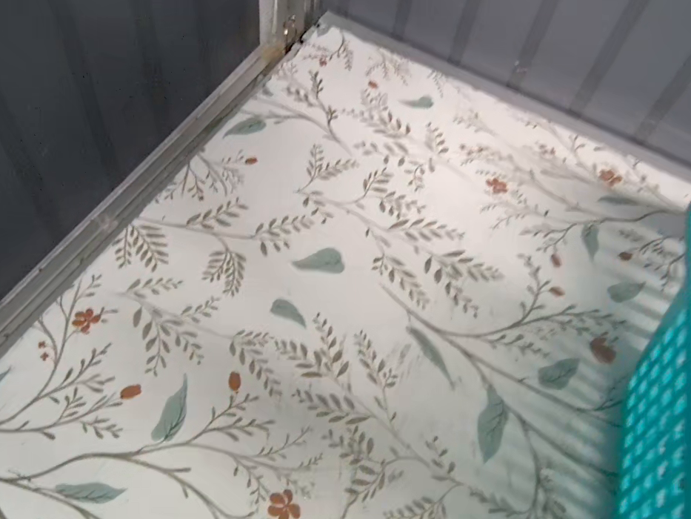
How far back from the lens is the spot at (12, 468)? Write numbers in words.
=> twenty-one centimetres
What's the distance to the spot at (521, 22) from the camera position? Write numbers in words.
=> forty-two centimetres
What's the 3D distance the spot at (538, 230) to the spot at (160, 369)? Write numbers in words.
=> twenty-five centimetres
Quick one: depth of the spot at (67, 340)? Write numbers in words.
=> twenty-five centimetres
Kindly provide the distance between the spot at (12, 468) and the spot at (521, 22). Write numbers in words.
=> forty-four centimetres
